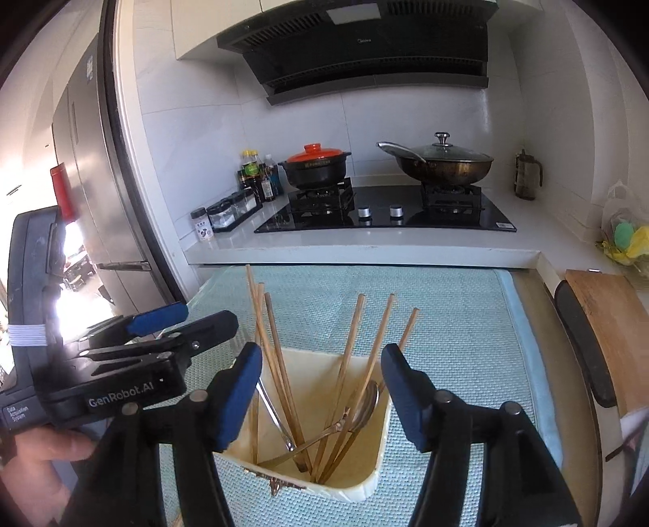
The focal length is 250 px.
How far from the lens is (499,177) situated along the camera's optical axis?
778 millimetres

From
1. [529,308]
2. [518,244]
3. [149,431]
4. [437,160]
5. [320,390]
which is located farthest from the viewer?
[437,160]

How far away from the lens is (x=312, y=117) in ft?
2.96

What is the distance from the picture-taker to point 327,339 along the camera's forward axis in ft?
1.37

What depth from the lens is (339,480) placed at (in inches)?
7.91

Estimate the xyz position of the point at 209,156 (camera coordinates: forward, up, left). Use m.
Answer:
(0.816, 0.482, 0.432)

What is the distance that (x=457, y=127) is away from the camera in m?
0.74

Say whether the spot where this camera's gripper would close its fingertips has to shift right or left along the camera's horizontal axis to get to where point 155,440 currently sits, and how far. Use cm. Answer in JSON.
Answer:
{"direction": "left", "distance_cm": 6.0}

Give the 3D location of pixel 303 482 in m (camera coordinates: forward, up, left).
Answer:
(0.134, -0.143, 0.012)

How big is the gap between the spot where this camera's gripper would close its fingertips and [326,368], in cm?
11.7

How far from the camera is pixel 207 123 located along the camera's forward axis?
772 mm

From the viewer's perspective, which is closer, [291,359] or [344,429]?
[344,429]

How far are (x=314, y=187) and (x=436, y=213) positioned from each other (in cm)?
39.0

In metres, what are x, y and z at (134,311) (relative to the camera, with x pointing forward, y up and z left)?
(1.107, -0.172, 1.039)

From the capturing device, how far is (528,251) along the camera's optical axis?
411 mm

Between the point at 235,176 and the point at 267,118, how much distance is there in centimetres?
31.5

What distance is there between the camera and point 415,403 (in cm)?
7.8

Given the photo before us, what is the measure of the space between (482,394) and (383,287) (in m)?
0.29

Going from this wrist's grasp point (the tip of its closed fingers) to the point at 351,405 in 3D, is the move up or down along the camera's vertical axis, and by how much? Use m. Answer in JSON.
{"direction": "down", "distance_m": 0.084}

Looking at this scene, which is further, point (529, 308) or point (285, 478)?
point (529, 308)

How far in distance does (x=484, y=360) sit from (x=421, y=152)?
0.55 m

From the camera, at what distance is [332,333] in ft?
1.40

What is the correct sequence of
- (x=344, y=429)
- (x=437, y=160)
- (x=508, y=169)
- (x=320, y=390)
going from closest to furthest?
(x=344, y=429) → (x=320, y=390) → (x=437, y=160) → (x=508, y=169)

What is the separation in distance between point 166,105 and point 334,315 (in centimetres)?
85.9

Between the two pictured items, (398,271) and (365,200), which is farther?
(365,200)

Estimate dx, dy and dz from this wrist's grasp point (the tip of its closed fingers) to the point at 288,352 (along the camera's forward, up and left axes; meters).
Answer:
(0.119, -0.038, 0.034)

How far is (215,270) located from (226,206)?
0.24 meters
